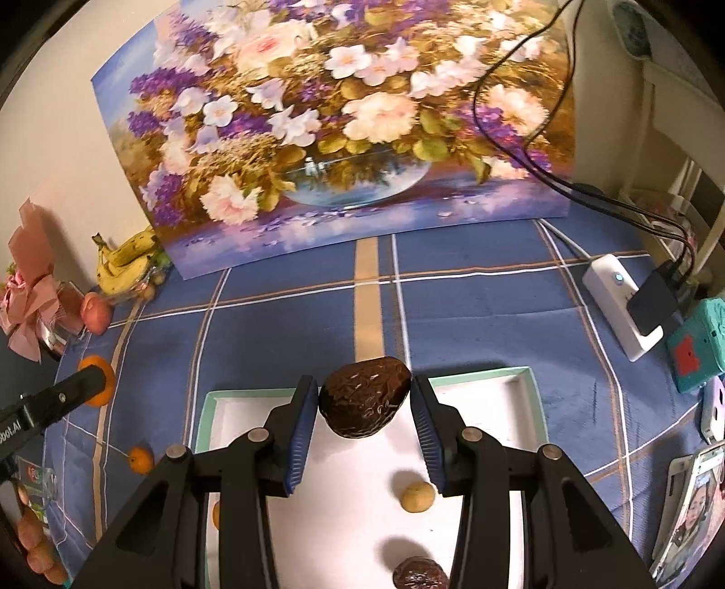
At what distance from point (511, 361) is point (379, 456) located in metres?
0.140

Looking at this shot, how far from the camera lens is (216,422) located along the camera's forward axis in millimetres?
237

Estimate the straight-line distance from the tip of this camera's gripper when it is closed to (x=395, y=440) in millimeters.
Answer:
109

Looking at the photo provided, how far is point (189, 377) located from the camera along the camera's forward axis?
0.286 meters

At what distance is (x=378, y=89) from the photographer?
213 millimetres

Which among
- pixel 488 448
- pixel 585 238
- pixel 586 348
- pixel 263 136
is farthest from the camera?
pixel 585 238

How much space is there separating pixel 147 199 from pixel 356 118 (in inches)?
12.14

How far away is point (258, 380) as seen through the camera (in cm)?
26.3

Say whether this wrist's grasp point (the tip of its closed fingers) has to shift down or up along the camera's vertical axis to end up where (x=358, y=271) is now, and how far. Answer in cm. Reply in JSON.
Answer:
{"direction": "up", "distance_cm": 8.2}

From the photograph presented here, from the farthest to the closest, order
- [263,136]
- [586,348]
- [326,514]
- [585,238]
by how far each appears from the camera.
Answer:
[585,238], [263,136], [586,348], [326,514]

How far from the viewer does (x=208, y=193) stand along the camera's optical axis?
0.293 meters

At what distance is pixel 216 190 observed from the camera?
29.1 centimetres

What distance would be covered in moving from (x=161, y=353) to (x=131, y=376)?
3.10 inches

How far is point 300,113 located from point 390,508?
376mm

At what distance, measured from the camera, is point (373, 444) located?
0.211m

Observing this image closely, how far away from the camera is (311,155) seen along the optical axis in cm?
26.7

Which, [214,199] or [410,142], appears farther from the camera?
[214,199]

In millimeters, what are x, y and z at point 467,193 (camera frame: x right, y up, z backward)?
(125, 139, -290)

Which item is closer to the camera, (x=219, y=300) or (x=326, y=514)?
(x=326, y=514)

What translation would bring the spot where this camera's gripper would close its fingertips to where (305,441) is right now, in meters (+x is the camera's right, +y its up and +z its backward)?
(-0.020, -0.007, 0.044)

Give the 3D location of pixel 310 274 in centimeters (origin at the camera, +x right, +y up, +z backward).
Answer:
(-6.1, 4.4, -32.8)

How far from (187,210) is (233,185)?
0.085m

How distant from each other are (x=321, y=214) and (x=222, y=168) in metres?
0.139

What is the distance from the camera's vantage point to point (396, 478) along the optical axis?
7.54 inches

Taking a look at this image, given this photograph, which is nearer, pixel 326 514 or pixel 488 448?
pixel 488 448

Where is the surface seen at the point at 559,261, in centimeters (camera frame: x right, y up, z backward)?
(23.4, 5.9, -26.4)

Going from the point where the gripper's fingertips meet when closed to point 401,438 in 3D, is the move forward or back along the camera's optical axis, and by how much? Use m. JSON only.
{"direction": "forward", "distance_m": 0.080}
